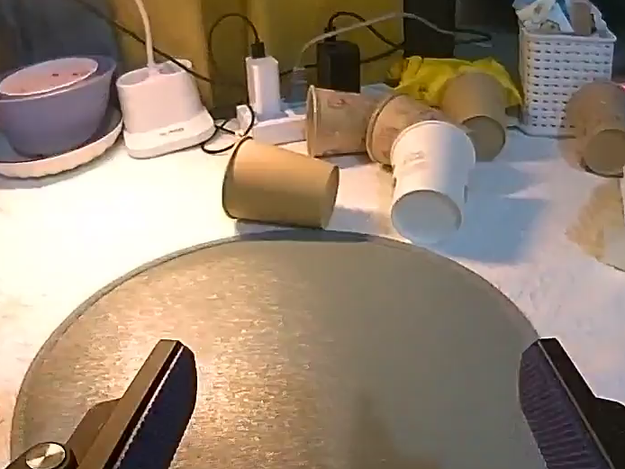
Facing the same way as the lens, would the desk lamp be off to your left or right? left
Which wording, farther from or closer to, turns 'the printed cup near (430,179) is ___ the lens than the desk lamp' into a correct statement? closer to
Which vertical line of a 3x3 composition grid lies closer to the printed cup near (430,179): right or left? right
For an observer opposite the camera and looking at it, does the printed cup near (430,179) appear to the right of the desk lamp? no
